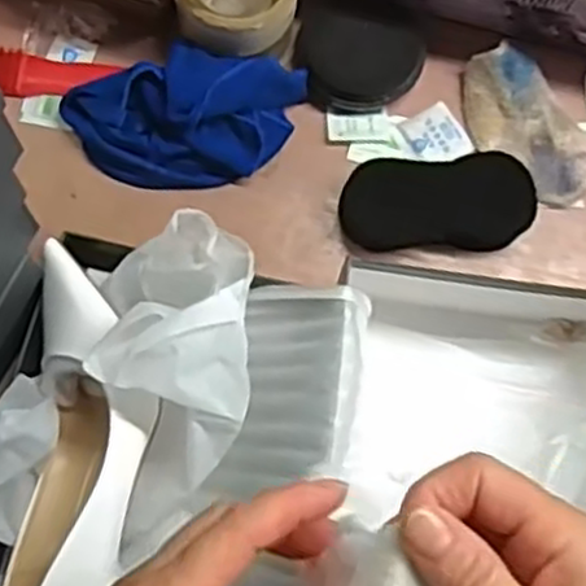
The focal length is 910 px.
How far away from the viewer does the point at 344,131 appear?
26.17 inches

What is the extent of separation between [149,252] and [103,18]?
0.658 ft

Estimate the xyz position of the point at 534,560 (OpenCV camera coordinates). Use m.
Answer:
(0.077, 0.084, 0.317)

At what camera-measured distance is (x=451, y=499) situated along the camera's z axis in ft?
1.08

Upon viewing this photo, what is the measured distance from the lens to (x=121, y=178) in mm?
646

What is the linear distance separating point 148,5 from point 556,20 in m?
0.30

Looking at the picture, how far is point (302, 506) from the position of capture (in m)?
0.33

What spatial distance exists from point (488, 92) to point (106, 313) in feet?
1.05

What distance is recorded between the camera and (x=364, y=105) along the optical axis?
673 mm

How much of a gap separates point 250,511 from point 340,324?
232 millimetres

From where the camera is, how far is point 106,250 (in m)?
0.63

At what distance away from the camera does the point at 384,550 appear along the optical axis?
323 mm

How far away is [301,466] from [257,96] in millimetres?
258

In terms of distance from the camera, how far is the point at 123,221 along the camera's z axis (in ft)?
2.12

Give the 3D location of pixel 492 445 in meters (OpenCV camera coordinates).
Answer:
(0.119, 0.089, 0.584)

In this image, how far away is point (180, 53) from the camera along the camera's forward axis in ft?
2.06

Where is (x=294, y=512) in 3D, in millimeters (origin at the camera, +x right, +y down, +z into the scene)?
(0, 75, 332)
